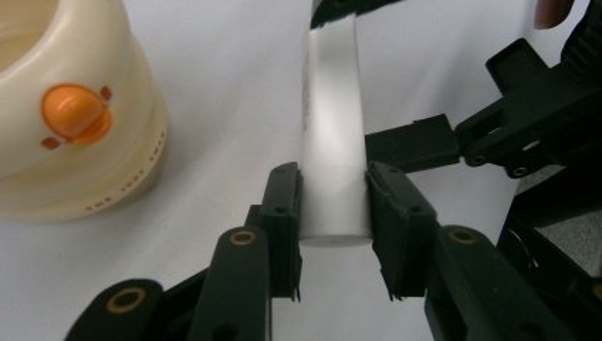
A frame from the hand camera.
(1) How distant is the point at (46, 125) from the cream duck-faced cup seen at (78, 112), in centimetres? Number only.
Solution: 0.9
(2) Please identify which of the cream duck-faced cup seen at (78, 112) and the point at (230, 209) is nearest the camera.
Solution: cream duck-faced cup seen at (78, 112)
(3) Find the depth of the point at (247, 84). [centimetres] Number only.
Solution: 21.0
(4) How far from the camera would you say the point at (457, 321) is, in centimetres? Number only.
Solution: 6.4
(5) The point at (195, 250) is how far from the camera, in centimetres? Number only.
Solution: 17.1
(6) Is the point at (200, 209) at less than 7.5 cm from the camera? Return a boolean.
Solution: False
